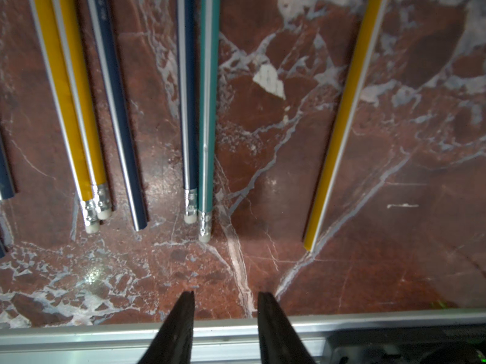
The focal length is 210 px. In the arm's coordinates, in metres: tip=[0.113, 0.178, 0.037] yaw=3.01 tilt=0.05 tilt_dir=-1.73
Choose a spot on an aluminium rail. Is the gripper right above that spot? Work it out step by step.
Aluminium rail: at (99, 338)
Spot straight below the gripper: (227, 247)
Gap right in the picture ≈ -0.098 m
Gap up in the picture ≈ -0.081 m
Picture right, in the arm's axes = (cos(yaw), sin(yaw)) = (cos(3.01), sin(3.01)) = (-0.991, 0.131)
Picture up, in the arm's axes = (-sin(yaw), cos(yaw)) = (-0.131, -0.991)
Move = gap right · picture right + gap up · picture up = -0.098 · (-0.991, 0.131) + (-0.081) · (-0.131, -0.991) = (0.108, 0.067) m
New position = tip + move = (0.113, 0.178) + (0.108, 0.067) = (0.221, 0.245) m
Length of the move = √(0.108² + 0.067²) = 0.127 m
Lined up (within 0.02 m)? 0.127 ≥ 0.02, so no
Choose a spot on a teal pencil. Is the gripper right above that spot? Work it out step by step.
Teal pencil: at (207, 126)
Spot straight below the gripper: (227, 247)
Gap right in the picture ≈ -0.009 m
Gap up in the picture ≈ 0.069 m
Picture right, in the arm's axes = (cos(yaw), sin(yaw)) = (cos(3.01), sin(3.01)) = (-0.991, 0.131)
Picture up, in the arm's axes = (-sin(yaw), cos(yaw)) = (-0.131, -0.991)
Move = gap right · picture right + gap up · picture up = -0.009 · (-0.991, 0.131) + 0.069 · (-0.131, -0.991) = (0.000, -0.070) m
New position = tip + move = (0.113, 0.178) + (0.000, -0.070) = (0.113, 0.108) m
Length of the move = √(0.000² + (-0.070)²) = 0.070 m
Lined up (within 0.02 m)? 0.070 ≥ 0.02, so no
